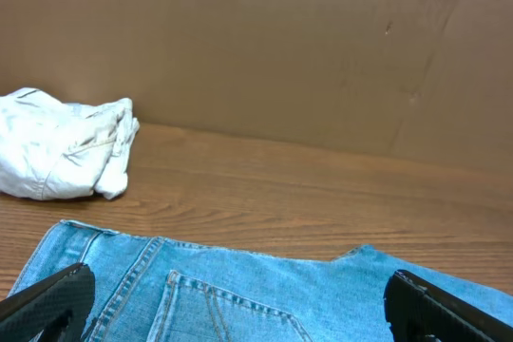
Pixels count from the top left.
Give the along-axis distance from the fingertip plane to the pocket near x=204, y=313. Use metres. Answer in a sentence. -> Ignoring sideways offset, the pocket near x=204, y=313 is ahead of the fingertips along the gripper's axis by 0.106 metres.
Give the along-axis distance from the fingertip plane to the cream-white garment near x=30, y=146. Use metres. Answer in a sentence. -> Ignoring sideways offset, the cream-white garment near x=30, y=146 is ahead of the fingertips along the gripper's axis by 0.266 metres.
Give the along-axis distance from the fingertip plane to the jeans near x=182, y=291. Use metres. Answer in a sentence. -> Ignoring sideways offset, the jeans near x=182, y=291 is ahead of the fingertips along the gripper's axis by 0.126 metres.
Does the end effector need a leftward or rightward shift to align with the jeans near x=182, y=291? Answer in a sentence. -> Relative to my fingers, the jeans near x=182, y=291 is on my left.
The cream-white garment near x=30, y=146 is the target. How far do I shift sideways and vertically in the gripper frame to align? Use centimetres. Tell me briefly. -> Shift 25.1 centimetres to the left and 6.0 centimetres down.
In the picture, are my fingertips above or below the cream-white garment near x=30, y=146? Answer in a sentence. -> In the picture, the fingertips are below the cream-white garment near x=30, y=146.
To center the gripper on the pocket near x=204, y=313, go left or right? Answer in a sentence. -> The lateral correction needed for the pocket near x=204, y=313 is to the left.
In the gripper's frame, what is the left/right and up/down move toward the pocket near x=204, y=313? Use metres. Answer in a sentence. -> It's 0.032 metres to the left and 0.145 metres down in the gripper's frame.
